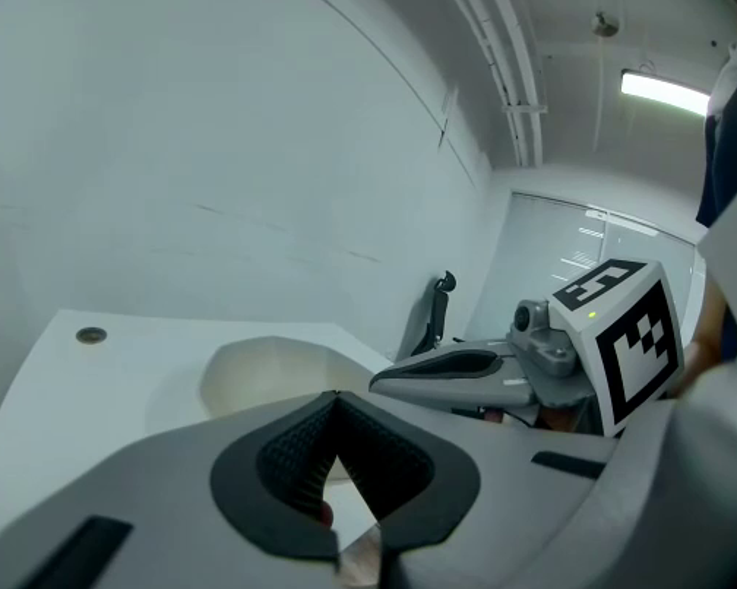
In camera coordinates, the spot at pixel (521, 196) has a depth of 2427 millimetres.
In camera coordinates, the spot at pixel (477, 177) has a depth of 2179 millimetres.
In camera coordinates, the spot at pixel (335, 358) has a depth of 460 millimetres.
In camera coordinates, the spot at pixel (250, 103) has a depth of 558 millimetres.
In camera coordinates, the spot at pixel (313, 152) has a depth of 818 millimetres.
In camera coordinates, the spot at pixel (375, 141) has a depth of 1042 millimetres.
